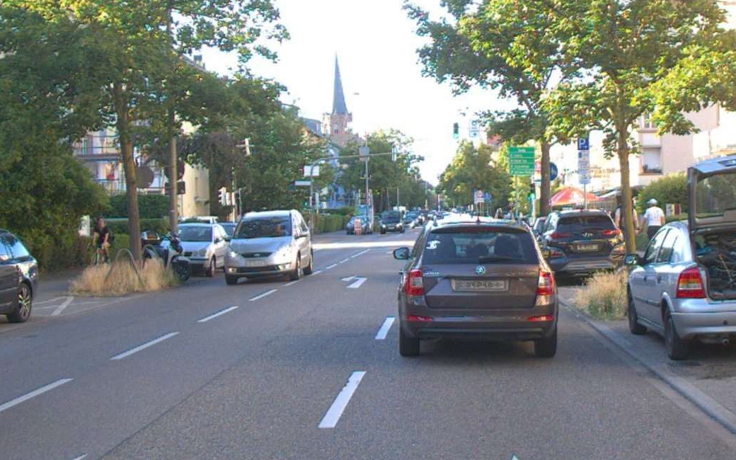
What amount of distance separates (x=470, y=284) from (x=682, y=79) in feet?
19.2

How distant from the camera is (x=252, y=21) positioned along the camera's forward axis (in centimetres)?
2619

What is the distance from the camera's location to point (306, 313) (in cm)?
1801

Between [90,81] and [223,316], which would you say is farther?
[90,81]

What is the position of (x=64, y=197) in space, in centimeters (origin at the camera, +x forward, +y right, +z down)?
(3285, -844, -88)

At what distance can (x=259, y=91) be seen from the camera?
30.0 m

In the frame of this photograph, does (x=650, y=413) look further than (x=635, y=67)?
No

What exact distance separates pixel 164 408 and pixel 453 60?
89.1ft

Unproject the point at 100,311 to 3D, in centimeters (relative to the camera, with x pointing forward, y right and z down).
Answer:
(2139, -485, 141)

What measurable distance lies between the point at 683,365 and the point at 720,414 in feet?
8.61

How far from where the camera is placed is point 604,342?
44.9 feet

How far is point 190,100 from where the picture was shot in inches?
1161

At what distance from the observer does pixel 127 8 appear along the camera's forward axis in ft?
86.5

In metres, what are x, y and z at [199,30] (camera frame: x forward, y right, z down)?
(29.50, -4.27, -4.83)

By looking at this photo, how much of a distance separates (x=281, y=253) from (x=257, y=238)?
0.96 metres

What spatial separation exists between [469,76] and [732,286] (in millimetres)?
24350

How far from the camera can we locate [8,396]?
10.6 meters

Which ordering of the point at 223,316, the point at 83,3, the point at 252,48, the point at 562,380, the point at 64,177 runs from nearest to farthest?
the point at 562,380
the point at 223,316
the point at 83,3
the point at 252,48
the point at 64,177

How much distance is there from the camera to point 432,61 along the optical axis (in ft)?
118

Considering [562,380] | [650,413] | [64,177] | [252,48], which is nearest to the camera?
[650,413]

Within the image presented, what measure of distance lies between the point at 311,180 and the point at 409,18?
4333 centimetres

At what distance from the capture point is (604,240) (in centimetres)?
2397

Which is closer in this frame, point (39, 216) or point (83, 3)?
point (83, 3)
